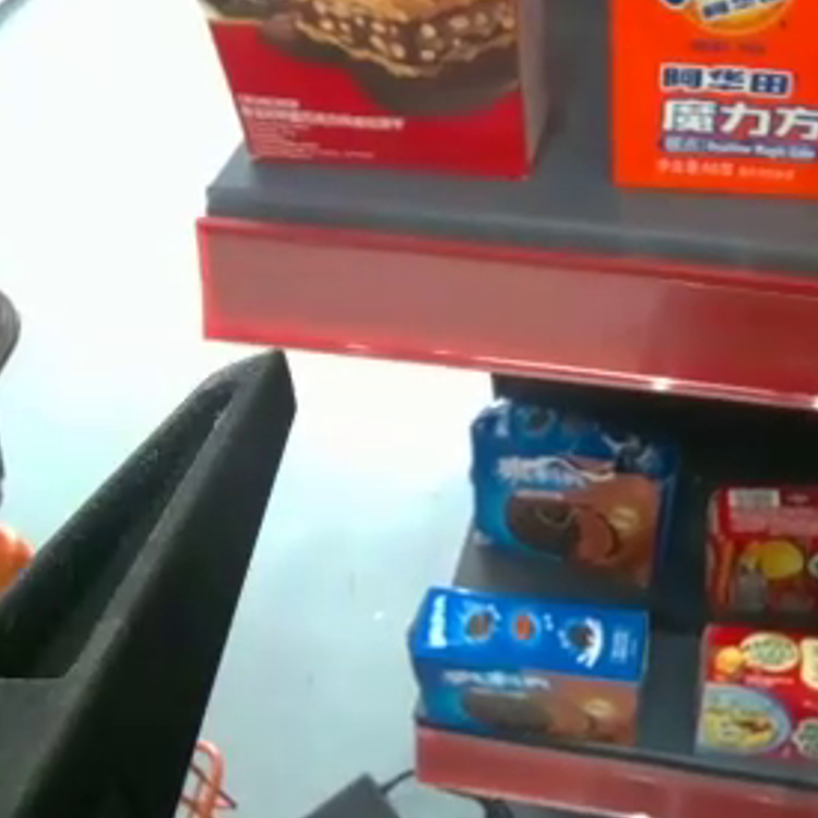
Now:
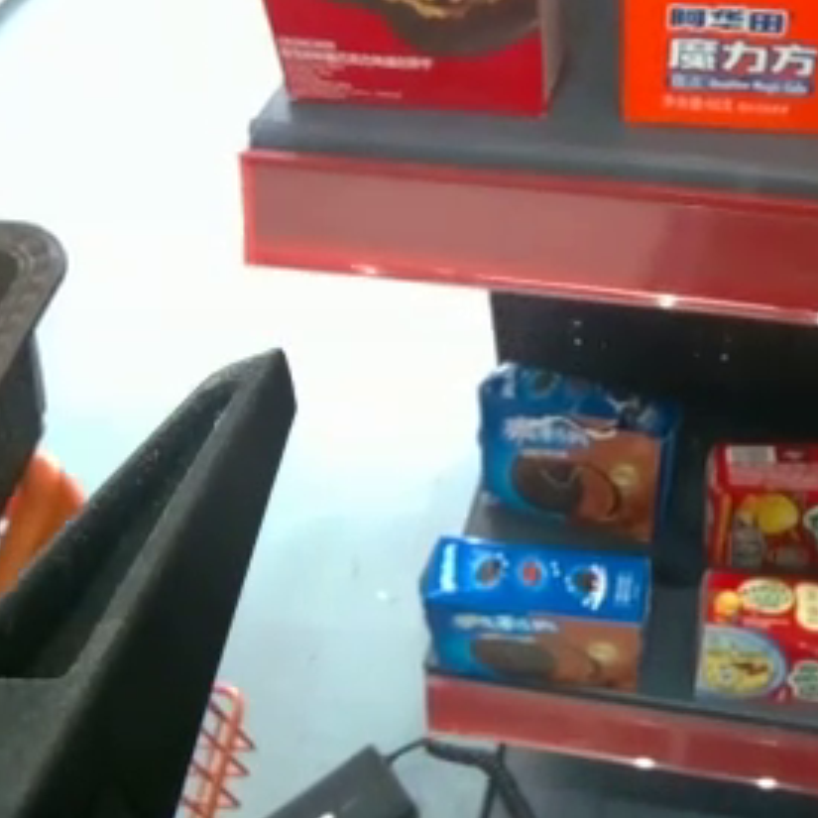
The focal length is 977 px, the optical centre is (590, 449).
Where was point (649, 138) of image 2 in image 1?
[639, 207]
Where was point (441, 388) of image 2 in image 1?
[441, 400]
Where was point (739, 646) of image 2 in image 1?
[740, 705]
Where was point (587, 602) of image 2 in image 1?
[582, 658]
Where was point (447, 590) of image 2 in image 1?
[436, 645]
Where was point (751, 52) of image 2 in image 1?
[752, 114]
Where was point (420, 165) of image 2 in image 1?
[392, 234]
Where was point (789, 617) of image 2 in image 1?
[794, 675]
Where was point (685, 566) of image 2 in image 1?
[685, 615]
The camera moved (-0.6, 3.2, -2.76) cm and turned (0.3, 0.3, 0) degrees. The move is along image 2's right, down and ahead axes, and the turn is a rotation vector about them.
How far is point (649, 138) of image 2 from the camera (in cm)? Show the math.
In image 1: (639, 207)
Lens distortion: small
With the camera's turn undone = (639, 207) rotated by (-0.3, -0.3, 0) degrees = (634, 212)
Shift in y = 212 - 138 = 74 px
Pixels from centre = 212 - 449 = -237 px
Depth = (focal length * move down - pixels from centre * move ahead) / shift = (977 * 3.2 - (-237) * (-2.76)) / 74 = (3126.4 - 654.12) / 74 = 2472.28 / 74 = 33.4 cm
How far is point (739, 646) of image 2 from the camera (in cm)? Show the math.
In image 1: (740, 705)
Lens distortion: small
With the camera's turn undone = (740, 705) rotated by (-0.3, -0.3, 0) degrees = (735, 710)
Shift in y = 710 - 646 = 64 px
Pixels from centre = 710 - 449 = 261 px
Depth = (focal length * move down - pixels from centre * move ahead) / shift = (977 * 3.2 - 261 * (-2.76)) / 64 = (3126.4 - (-720.36)) / 64 = 3846.76 / 64 = 60.1 cm
